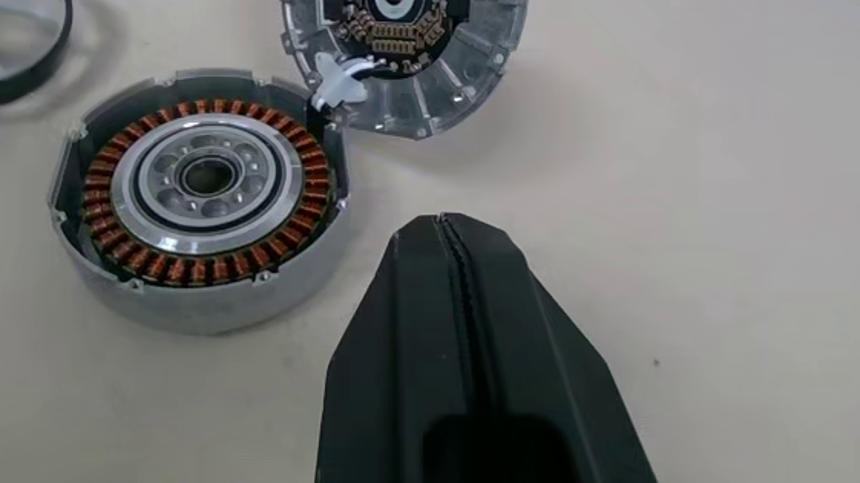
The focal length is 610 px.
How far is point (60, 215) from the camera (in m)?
0.176
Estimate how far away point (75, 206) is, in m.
0.188
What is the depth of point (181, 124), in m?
0.207
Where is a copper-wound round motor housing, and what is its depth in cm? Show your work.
Position in the image: (201, 189)
Edge pixels: (60, 237), (346, 165)
Span in pixels = √((346 - 60)² + (237 - 165)²) = 295 px
Actual span ≈ 8.8 cm
Distance = focal length × actual span / span in pixels = 610 × 8.8 / 295 = 18.2 cm
